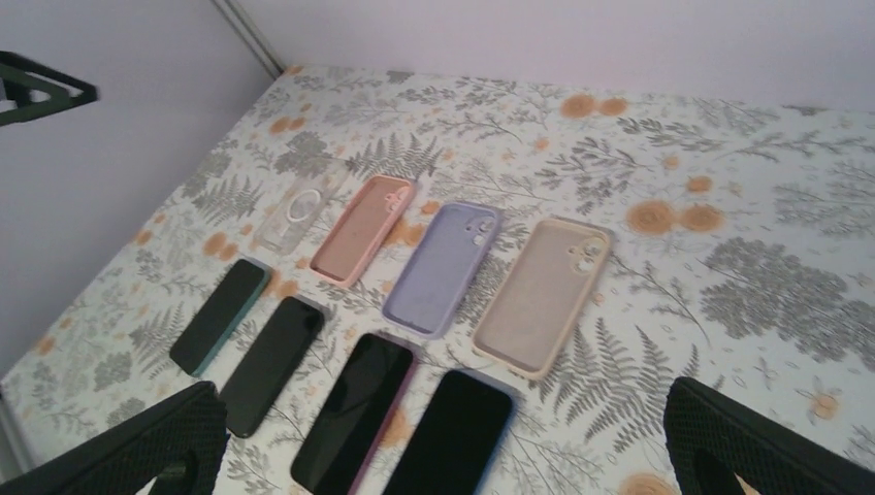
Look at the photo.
Operator: In three-dimensional space, how far apart are the blue phone @ (204, 335) and the phone case @ (426, 294)?
Robot: About 0.287m.
Operator: Longest side of the pink case @ (375, 208) — how long?
Robot: Around 0.156m long.
Operator: Which is nearer in depth, the phone case @ (426, 294) or the blue phone @ (204, 335)?
Robot: That's the phone case.
